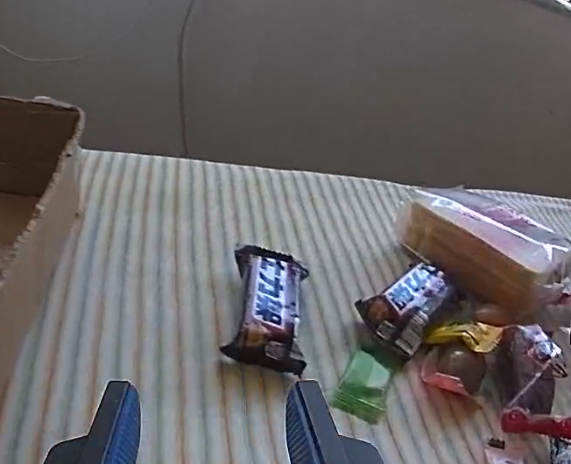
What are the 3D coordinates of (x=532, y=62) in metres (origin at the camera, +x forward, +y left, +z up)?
(0.784, -0.407, 0.275)

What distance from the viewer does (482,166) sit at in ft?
2.86

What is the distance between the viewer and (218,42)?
0.67 meters

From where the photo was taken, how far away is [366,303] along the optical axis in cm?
28.1

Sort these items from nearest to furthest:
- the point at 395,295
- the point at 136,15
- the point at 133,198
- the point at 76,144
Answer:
the point at 76,144 < the point at 395,295 < the point at 133,198 < the point at 136,15

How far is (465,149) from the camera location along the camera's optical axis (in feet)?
2.77

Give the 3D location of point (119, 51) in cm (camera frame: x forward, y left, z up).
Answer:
(65.1, 21.0, 23.8)

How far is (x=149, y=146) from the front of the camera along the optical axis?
0.73 meters

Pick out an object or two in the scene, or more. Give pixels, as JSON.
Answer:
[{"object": "cardboard box", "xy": [14, 290]}]

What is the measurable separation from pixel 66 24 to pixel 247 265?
0.51 metres

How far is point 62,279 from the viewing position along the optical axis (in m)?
0.26

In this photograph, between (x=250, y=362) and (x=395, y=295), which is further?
(x=395, y=295)

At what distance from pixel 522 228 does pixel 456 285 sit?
2.58 inches

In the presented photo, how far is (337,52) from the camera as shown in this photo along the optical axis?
711 millimetres

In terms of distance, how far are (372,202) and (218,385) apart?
0.706 ft

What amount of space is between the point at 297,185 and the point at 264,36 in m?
0.36

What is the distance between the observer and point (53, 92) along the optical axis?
2.173 feet

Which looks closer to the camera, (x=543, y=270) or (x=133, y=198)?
(x=543, y=270)
